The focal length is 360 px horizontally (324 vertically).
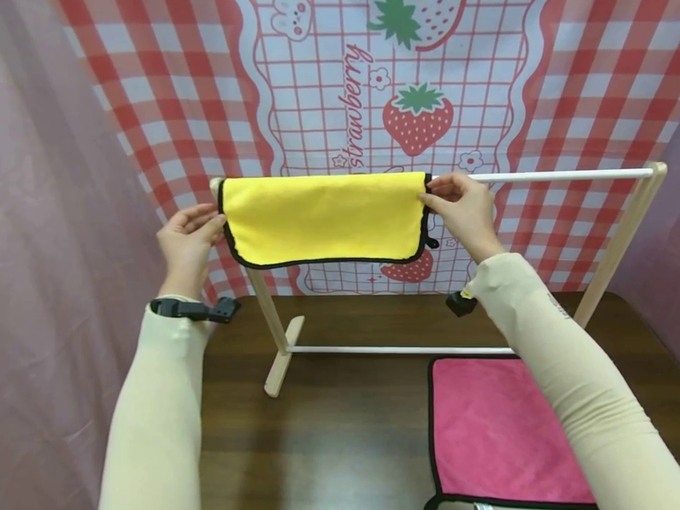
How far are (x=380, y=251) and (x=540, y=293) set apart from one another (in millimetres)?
231

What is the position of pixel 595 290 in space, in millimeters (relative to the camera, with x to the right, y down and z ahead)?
(435, 68, 567)

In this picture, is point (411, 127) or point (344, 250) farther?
point (411, 127)

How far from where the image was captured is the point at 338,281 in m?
0.91

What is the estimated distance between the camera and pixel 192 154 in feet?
2.32

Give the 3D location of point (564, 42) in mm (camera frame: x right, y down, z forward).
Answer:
(346, -364, 514)

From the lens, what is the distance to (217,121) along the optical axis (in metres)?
0.65

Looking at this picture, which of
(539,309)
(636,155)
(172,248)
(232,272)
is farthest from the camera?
(232,272)

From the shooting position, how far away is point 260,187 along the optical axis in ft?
1.65

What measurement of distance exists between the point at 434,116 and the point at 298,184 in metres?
0.30

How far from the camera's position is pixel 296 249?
54.5 cm

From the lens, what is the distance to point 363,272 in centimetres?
87.5

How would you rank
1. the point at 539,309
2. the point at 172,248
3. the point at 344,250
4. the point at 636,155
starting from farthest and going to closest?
the point at 636,155, the point at 344,250, the point at 172,248, the point at 539,309

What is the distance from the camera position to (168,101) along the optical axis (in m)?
0.64

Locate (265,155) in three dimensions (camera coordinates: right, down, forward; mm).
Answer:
(-139, -208, 687)

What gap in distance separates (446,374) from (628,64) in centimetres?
68.1

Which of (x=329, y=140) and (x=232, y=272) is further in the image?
(x=232, y=272)

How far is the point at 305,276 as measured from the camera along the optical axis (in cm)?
91.2

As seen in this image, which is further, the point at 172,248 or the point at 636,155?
the point at 636,155

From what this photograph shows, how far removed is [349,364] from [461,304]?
398 millimetres

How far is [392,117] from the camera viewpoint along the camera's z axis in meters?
0.62

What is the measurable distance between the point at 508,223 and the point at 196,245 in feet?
2.06

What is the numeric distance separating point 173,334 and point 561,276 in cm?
83.5
